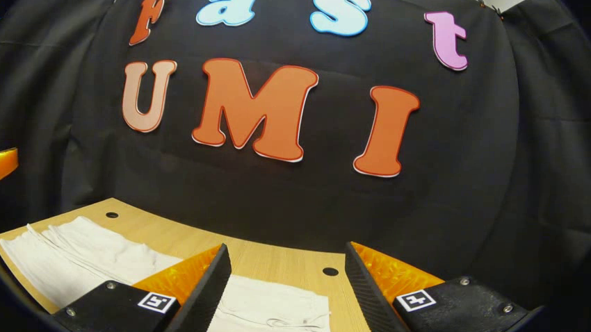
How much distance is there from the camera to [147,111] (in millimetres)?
654

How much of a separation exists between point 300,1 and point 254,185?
707 mm

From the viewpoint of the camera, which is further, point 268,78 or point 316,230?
point 316,230

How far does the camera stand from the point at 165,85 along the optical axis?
0.621 m

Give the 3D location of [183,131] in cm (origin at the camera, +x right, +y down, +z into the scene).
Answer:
(-36.9, -12.5, 66.1)

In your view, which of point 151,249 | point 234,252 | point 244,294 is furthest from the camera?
point 234,252

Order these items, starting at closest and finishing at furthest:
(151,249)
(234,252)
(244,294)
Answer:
(244,294)
(151,249)
(234,252)

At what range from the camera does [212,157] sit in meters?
0.677

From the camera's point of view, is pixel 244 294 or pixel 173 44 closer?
pixel 244 294

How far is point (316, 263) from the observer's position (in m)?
0.696

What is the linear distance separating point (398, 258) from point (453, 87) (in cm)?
74.5

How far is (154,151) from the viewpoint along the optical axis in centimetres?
68.8

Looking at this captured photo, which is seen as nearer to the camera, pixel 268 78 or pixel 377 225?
pixel 268 78

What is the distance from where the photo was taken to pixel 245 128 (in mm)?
639

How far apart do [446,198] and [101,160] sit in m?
1.411

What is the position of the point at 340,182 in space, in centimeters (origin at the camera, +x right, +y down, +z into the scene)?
(14.0, 5.9, 68.1)

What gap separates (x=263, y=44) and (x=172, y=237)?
2.581 ft

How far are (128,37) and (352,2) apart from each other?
2.925 feet

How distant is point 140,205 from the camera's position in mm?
759

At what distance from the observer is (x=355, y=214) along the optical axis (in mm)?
713

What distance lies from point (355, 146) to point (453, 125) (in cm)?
37.0

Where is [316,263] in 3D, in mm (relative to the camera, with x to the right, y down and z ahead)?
(73, 382, 695)

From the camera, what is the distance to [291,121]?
2.067 ft
